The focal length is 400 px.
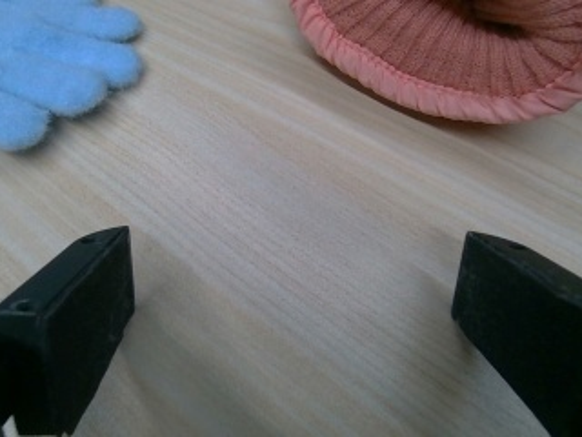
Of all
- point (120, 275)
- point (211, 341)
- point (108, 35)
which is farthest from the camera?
point (108, 35)

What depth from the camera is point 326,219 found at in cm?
11.7

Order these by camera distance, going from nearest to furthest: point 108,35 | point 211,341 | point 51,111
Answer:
point 211,341 < point 51,111 < point 108,35

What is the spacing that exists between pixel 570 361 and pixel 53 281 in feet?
0.265

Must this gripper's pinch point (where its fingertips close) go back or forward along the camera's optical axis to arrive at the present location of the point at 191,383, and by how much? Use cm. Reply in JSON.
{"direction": "back", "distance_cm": 2.0}

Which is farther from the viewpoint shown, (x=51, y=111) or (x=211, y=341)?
(x=51, y=111)

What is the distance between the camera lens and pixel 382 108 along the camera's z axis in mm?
139

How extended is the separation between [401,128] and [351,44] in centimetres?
3.2

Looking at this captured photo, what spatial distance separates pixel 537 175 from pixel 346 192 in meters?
0.061

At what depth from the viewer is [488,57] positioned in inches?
4.84

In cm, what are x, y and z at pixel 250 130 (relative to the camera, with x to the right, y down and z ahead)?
(-1.4, -2.9, 12.9)

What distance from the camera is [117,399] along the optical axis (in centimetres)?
8.9

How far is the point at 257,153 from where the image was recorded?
0.411 ft

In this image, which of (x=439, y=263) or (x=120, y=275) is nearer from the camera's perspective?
(x=120, y=275)

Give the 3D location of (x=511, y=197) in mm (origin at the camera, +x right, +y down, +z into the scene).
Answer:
(66, -6, 126)

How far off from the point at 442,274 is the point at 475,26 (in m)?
0.075

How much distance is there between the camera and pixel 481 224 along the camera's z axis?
120 millimetres

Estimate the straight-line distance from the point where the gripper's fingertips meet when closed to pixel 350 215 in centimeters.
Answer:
2.1

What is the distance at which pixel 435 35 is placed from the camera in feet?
0.414

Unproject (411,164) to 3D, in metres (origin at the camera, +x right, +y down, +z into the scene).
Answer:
(0.038, -0.017, 0.128)

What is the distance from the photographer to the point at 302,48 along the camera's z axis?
0.491ft

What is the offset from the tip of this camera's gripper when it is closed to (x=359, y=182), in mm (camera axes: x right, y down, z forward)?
(22, -17, 11)

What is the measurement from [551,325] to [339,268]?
0.168 feet

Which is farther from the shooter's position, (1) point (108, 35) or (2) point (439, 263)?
(1) point (108, 35)

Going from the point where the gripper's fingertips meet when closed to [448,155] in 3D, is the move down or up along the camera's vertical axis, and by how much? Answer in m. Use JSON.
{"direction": "up", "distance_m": 0.027}

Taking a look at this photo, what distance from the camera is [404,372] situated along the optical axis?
9.9 cm

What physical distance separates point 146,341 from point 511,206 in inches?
4.37
